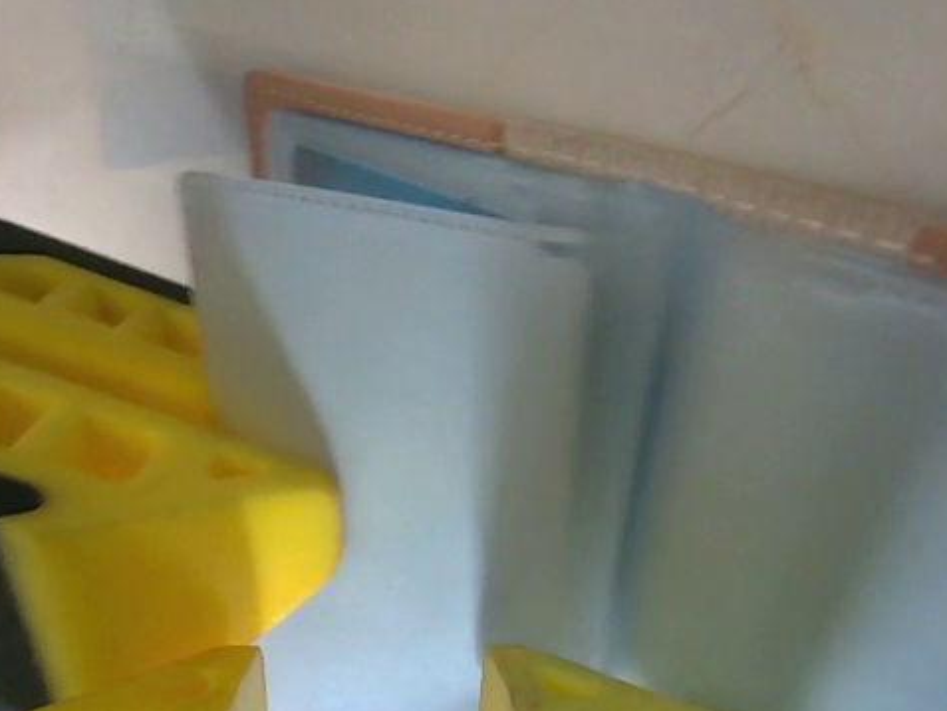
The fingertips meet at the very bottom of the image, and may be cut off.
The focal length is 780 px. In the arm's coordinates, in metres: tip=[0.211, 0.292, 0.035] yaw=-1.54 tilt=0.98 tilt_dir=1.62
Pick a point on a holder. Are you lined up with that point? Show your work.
Holder: pixel (388, 118)
Spot straight below the gripper: (453, 643)
Gap right in the picture ≈ -0.033 m
Gap up in the picture ≈ 0.059 m
Picture right, in the arm's axes = (cos(yaw), sin(yaw)) = (cos(-1.54), sin(-1.54)) = (0.031, -1.000)
Picture up, in the arm's axes = (-sin(yaw), cos(yaw)) = (1.000, 0.031)
Move = gap right × picture right + gap up × picture up = -0.033 × (0.031, -1.000) + 0.059 × (1.000, 0.031) = (0.058, 0.035) m
Target = tip + move = (0.211, 0.292) + (0.058, 0.035) = (0.269, 0.327) m
Length of the move = √(0.058² + 0.035²) = 0.068 m
Lined up (within 0.02 m)? 0.068 ≥ 0.02, so no
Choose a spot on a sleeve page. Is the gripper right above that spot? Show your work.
Sleeve page: pixel (429, 467)
Spot straight below the gripper: (453, 643)
Gap right in the picture ≈ -0.002 m
Gap up in the picture ≈ 0.026 m
Picture right, in the arm's axes = (cos(yaw), sin(yaw)) = (cos(-1.54), sin(-1.54)) = (0.031, -1.000)
Picture up, in the arm's axes = (-sin(yaw), cos(yaw)) = (1.000, 0.031)
Move = gap right × picture right + gap up × picture up = -0.002 × (0.031, -1.000) + 0.026 × (1.000, 0.031) = (0.026, 0.003) m
Target = tip + move = (0.211, 0.292) + (0.026, 0.003) = (0.237, 0.295) m
Length of the move = √(0.026² + 0.003²) = 0.026 m
Lined up (within 0.02 m)? 0.026 ≥ 0.02, so no
